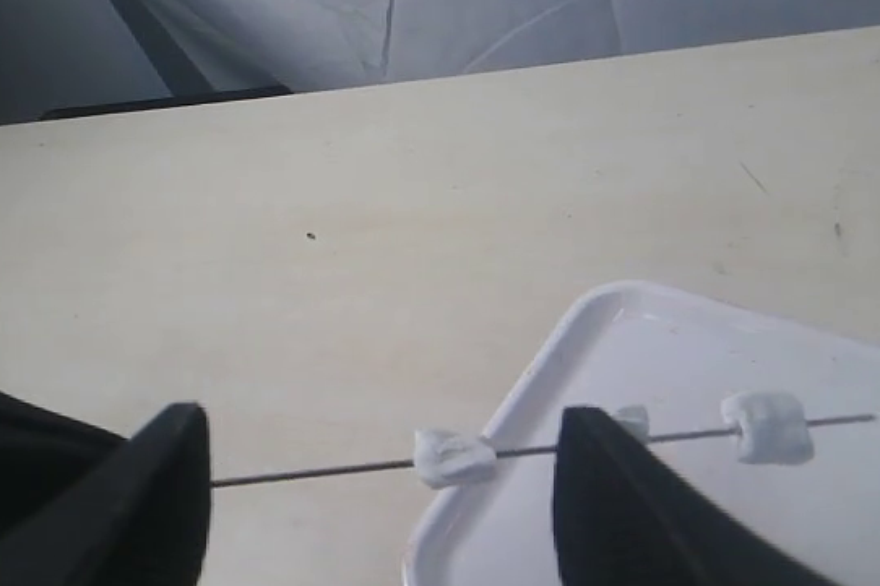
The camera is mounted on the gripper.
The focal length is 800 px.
<question>Tell me the distance from the camera to the skewer @ column 840, row 419. Roughly is fine. Say it as you would aloud.</question>
<answer>Three hundred twenty-nine millimetres.</answer>
<question>What direction, left or right, puts the gripper in line with the tray @ column 671, row 351?</question>
<answer>Right.</answer>
<question>Could you work out how far sideways the hand needs to shift to line up with the skewer @ column 840, row 419? Roughly is fine. Say it as you would aloud.</question>
<answer>One hundred eighty-seven millimetres right.</answer>
<question>How far does the hand have to reach forward to get level with the tray @ column 671, row 351? Roughly is fine. Say it as you would aloud.</question>
<answer>Two hundred thirty-eight millimetres.</answer>
